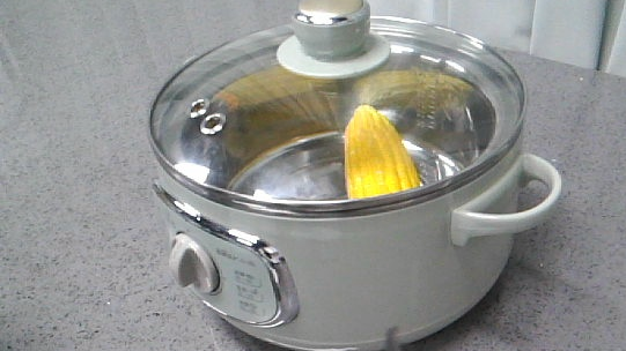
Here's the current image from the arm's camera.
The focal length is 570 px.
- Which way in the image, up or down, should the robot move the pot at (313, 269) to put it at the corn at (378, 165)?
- up
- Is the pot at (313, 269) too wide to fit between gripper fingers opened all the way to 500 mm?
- no
